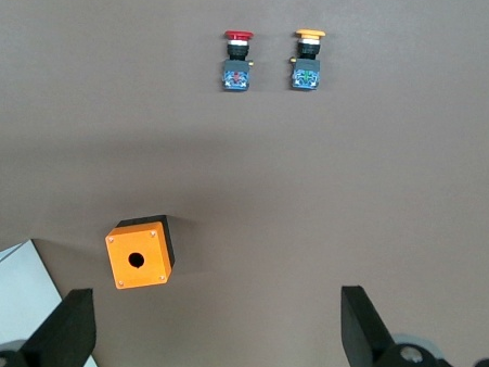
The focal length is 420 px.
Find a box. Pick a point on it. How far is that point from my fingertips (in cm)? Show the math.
Where the fingertips would meet: pixel (217, 294), depth ≈ 16.4 cm
Box: pixel (140, 252), depth ≈ 55.8 cm
Ahead = object depth − fingertip depth = 55.8 − 16.4 = 39.4 cm
Right of the fingertips ≈ -12.9 cm
Down from the fingertips ≈ 8.7 cm
Straight-line distance = √(ahead² + right² + down²) = √(39.4² + (-12.9)² + 8.7²) = 42.4 cm
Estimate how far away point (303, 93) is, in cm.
57.9
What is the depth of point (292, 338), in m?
0.642
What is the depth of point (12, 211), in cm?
62.0
